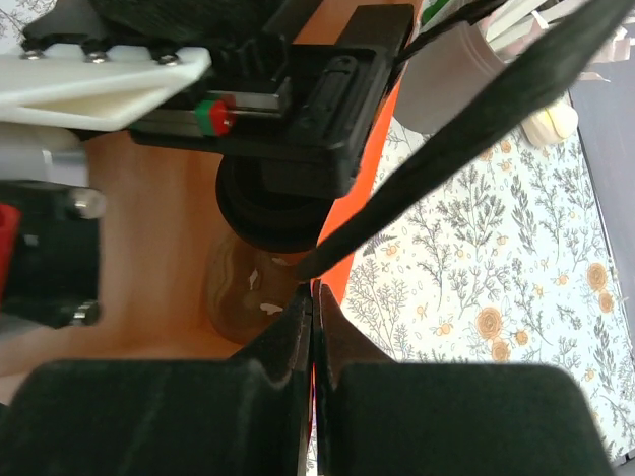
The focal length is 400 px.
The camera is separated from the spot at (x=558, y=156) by 56.0cm.
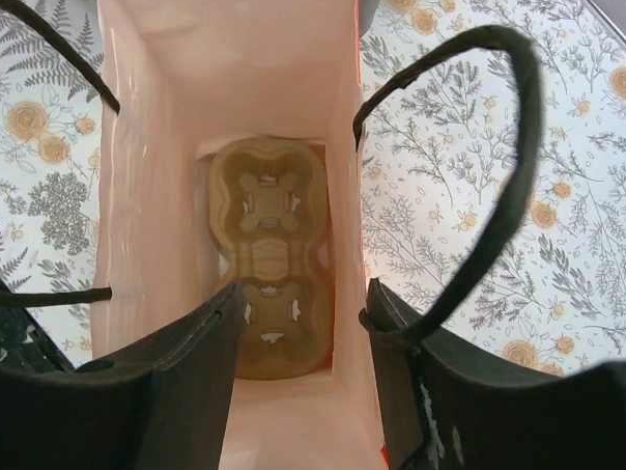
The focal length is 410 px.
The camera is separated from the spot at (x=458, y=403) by 6.0cm.
